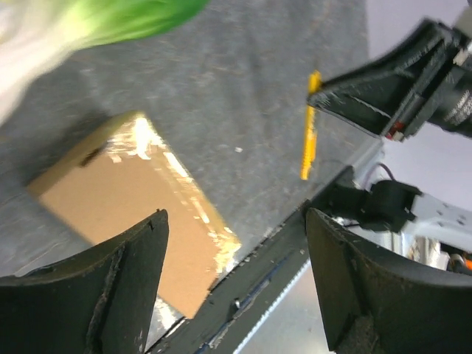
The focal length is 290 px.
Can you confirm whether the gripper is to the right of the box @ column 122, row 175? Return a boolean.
True
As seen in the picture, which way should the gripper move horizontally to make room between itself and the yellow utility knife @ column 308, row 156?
Left
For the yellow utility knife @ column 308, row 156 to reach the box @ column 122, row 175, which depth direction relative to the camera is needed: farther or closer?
Closer
